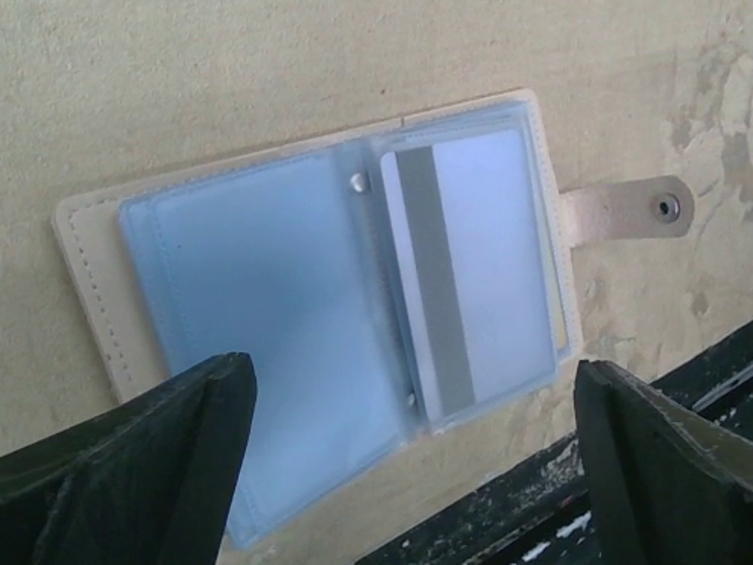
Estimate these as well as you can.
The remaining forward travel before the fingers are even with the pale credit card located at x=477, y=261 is 0.062 metres.
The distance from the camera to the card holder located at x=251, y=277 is 0.172 metres.
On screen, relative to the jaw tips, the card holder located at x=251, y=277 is higher.
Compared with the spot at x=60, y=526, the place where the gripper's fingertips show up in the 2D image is higher.
